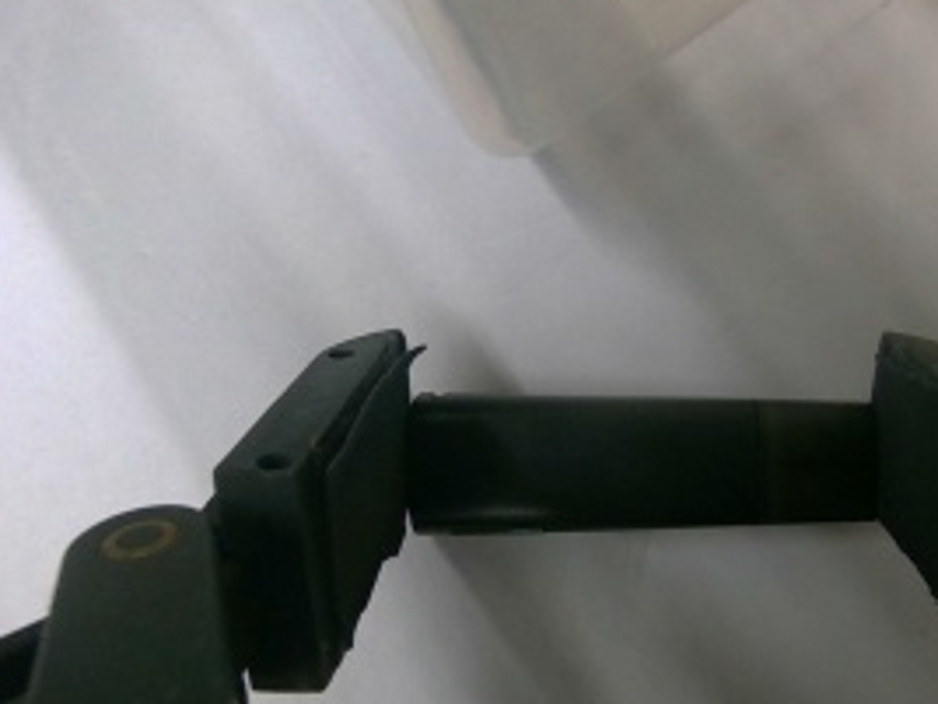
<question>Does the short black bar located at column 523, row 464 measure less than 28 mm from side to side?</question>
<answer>Yes.</answer>
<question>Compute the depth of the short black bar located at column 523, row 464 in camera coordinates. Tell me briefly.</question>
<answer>The short black bar located at column 523, row 464 sits about 89 mm away.</answer>
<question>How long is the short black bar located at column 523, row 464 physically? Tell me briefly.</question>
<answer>Around 55 mm long.</answer>
